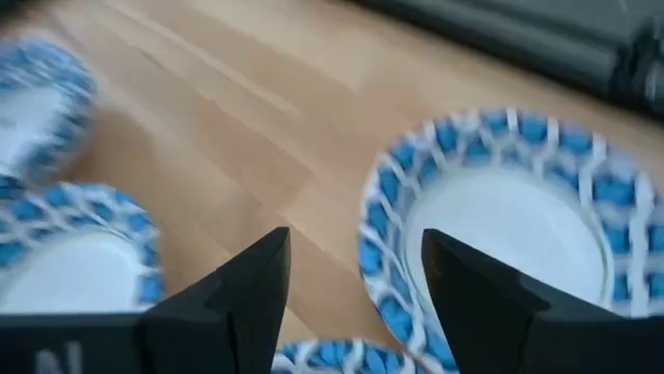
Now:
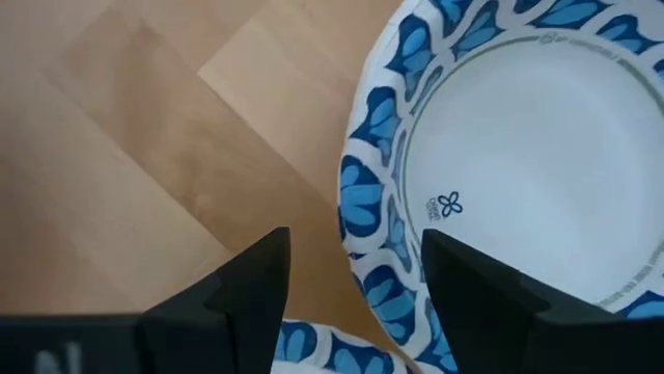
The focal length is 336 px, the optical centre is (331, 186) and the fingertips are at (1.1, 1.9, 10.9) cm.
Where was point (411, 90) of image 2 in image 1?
[394, 202]
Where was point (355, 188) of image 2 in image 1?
[365, 248]
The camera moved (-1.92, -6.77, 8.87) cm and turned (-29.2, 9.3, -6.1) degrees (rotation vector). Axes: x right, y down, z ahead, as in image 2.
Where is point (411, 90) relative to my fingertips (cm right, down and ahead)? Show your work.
Match in image 1: (394, 202)
Lens distortion: small
With the camera's turn undone = (394, 202) rotated by (29.2, -9.3, 6.1) degrees = (349, 25)
Disparity in y = 25 - 90 = -65 px
Pixels from centre = 25 - 186 = -161 px
Depth = (focal length * move down - pixels from centre * move ahead) / disparity = (336 * (-6.77) - (-161) * 8.87) / (-65) = (-2274.72 - (-1428.07)) / (-65) = -846.65 / (-65) = 13.0 cm
Right of the camera = (x - centre x) * depth / focal length = (411 - 331) * 13.0 / 336 = 3.1 cm
Down from the camera = (y - centre y) * depth / focal length = (90 - 186) * 13.0 / 336 = -3.7 cm
Offset = (right, down, depth) - fingertips = (3.1, -3.7, 13.0) - (1.1, 1.9, 10.9) = (2.0, -5.6, 2.1) cm
Would the fingertips close on that exact spot? no
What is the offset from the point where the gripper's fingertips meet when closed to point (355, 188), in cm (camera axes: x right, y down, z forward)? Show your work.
Match in image 1: (365, 248)
Lens distortion: small
With the camera's turn undone = (365, 248) rotated by (29.2, -9.3, 6.1) degrees = (312, 72)
Disparity in y = 72 - 188 = -116 px
Pixels from centre = 72 - 186 = -114 px
Depth = (focal length * move down - pixels from centre * move ahead) / disparity = (336 * (-6.77) - (-114) * 8.87) / (-116) = (-2274.72 - (-1011.18)) / (-116) = -1263.54 / (-116) = 10.9 cm
Right of the camera = (x - centre x) * depth / focal length = (355 - 331) * 10.9 / 336 = 0.8 cm
Down from the camera = (y - centre y) * depth / focal length = (188 - 186) * 10.9 / 336 = 0.1 cm
Offset = (right, down, depth) - fingertips = (0.8, 0.1, 10.9) - (1.1, 1.9, 10.9) = (-0.3, -1.8, 0.0) cm
Would the fingertips close on that exact spot? maybe
